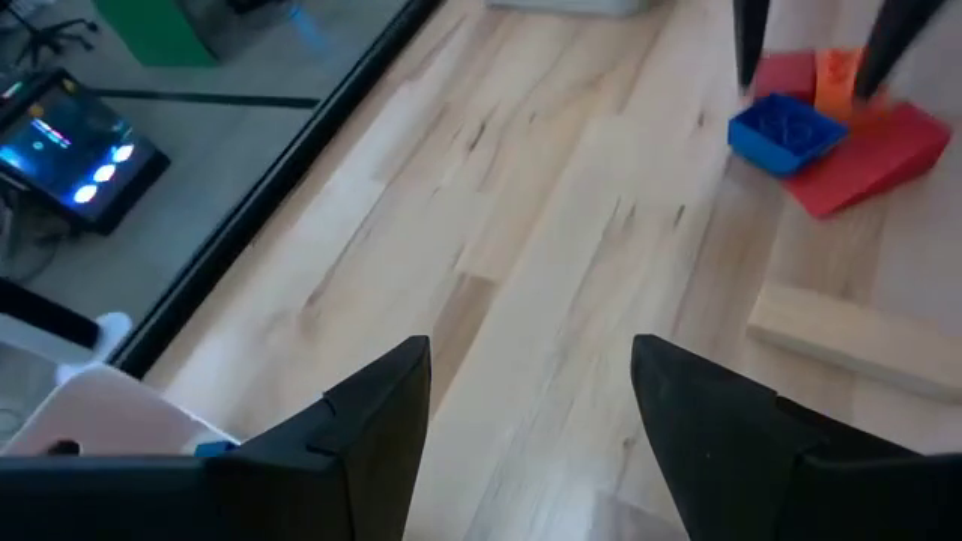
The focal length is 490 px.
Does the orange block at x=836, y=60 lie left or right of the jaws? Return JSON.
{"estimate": "right"}
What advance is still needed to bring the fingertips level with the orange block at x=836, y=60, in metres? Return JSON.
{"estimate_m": 0.197}
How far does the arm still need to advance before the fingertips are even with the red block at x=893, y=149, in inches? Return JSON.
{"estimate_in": 5.7}
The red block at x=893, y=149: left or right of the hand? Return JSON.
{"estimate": "right"}
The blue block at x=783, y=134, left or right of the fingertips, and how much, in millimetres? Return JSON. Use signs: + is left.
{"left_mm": -148}
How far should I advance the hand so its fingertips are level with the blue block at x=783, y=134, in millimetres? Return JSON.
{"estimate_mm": 171}
